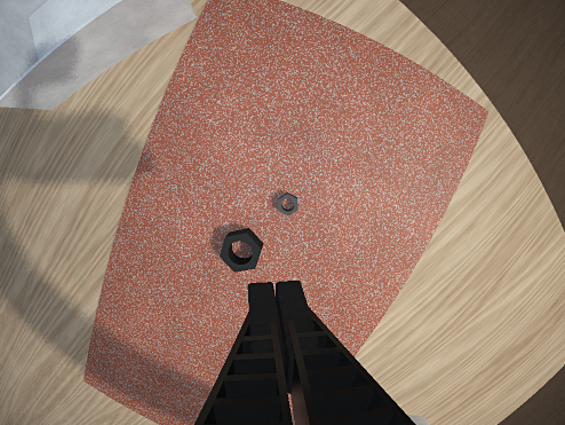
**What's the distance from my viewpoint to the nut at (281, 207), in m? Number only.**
0.261

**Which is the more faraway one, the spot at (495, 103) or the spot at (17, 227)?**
spot at (495, 103)

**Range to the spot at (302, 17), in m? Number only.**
0.236

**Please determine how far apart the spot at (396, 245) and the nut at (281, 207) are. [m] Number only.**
0.108

